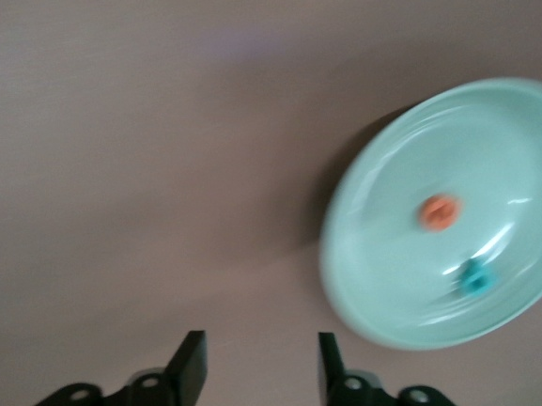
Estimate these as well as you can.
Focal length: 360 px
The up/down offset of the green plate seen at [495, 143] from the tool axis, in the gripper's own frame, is 4.0 in up.
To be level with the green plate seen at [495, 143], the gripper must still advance 3.7 in.
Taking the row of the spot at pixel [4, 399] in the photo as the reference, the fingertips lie above it.
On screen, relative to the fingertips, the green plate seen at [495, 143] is higher.
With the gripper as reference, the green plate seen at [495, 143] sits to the right.
